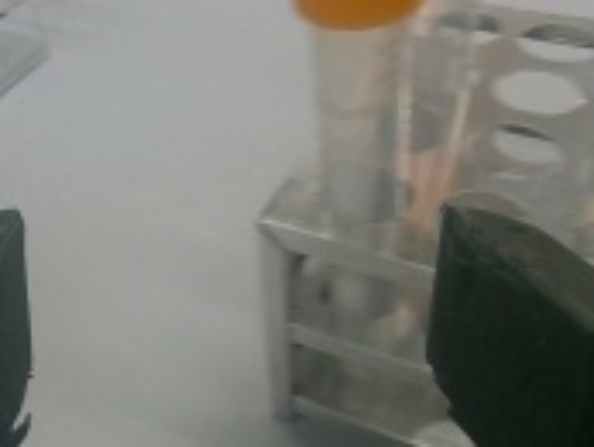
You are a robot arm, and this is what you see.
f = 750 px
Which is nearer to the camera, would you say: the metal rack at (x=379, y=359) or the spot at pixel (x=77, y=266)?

the metal rack at (x=379, y=359)

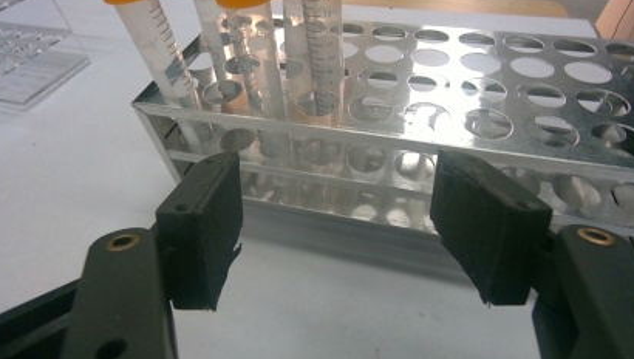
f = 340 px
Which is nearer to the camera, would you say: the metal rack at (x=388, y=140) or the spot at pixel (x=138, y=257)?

the spot at pixel (x=138, y=257)

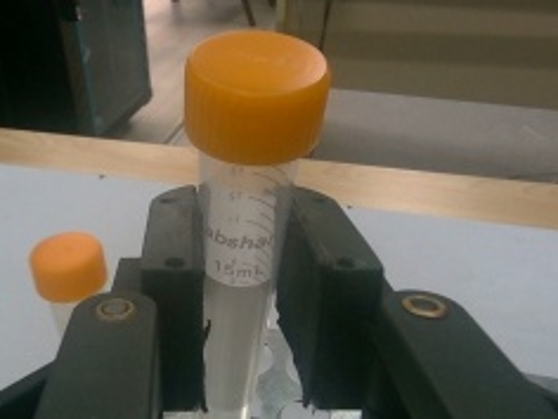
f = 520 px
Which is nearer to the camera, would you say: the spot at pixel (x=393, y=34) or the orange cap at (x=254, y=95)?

the orange cap at (x=254, y=95)

